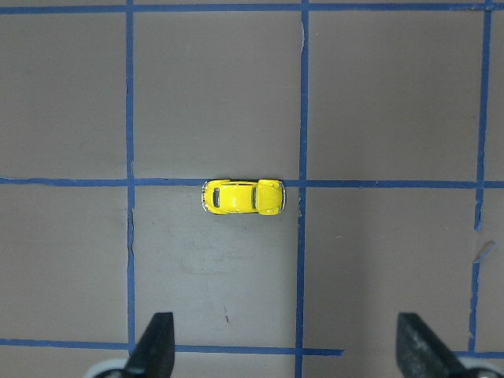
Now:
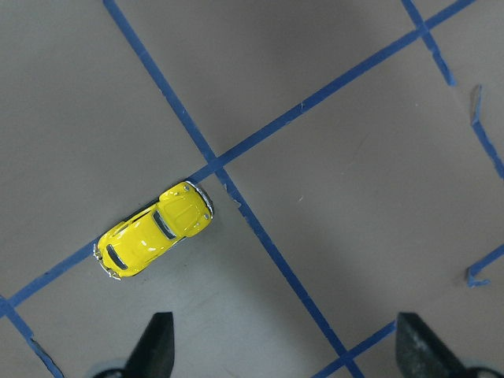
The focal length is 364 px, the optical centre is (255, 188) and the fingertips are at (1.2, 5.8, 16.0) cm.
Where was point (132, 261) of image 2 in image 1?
[223, 205]
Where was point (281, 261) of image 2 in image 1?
[301, 265]
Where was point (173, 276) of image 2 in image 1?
[234, 230]
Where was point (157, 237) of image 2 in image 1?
[246, 202]
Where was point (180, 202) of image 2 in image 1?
[270, 191]
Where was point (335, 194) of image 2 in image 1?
[360, 248]
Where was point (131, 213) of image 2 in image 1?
[236, 178]
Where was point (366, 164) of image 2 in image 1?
[390, 243]
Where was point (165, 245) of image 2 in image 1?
[246, 209]
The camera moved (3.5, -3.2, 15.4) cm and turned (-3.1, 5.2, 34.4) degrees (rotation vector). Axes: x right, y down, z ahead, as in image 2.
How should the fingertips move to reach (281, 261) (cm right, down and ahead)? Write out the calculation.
Same point in image 1: (301, 265)
Lens distortion: small
Corrected for the turn = (301, 265) rotated by (3.1, -5.2, -34.4) degrees = (298, 216)
Shift in y = 216 − 261 = -45 px
Pixels from centre = 216 − 188 = 28 px
Depth = (focal length × move down − pixels from centre × move ahead) / shift = (364 × (-3.2) − 28 × 15.4) / (-45) = (-1164.8 − 431.2) / (-45) = -1596 / (-45) = 35.5 cm
Right of the camera = (x − centre x) × depth / focal length = (281 − 255) × 35.5 / 364 = 2.5 cm
Down from the camera = (y − centre y) × depth / focal length = (261 − 188) × 35.5 / 364 = 7.1 cm
Offset = (right, down, depth) − fingertips = (2.5, 7.1, 35.5) − (1.2, 5.8, 16.0) = (1.3, 1.3, 19.5) cm
Between the fingers? no
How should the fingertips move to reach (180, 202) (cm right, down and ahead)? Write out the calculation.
Same point in image 1: (270, 191)
Lens distortion: small
Corrected for the turn = (270, 191) rotated by (3.1, -5.2, -34.4) degrees = (232, 173)
Shift in x = 232 − 180 = 52 px
Pixels from centre = 232 − 255 = -23 px
Depth = (focal length × move right − pixels from centre × move ahead) / shift = (364 × 3.5 − (-23) × 15.4) / 52 = (1274 − (-354.2)) / 52 = 1628.2 / 52 = 31.3 cm
Right of the camera = (x − centre x) × depth / focal length = (180 − 255) × 31.3 / 364 = -6.4 cm
Down from the camera = (y − centre y) × depth / focal length = (202 − 188) × 31.3 / 364 = 1.2 cm
Offset = (right, down, depth) − fingertips = (-6.4, 1.2, 31.3) − (1.2, 5.8, 16.0) = (-7.6, -4.6, 15.3) cm
Between the fingers? no
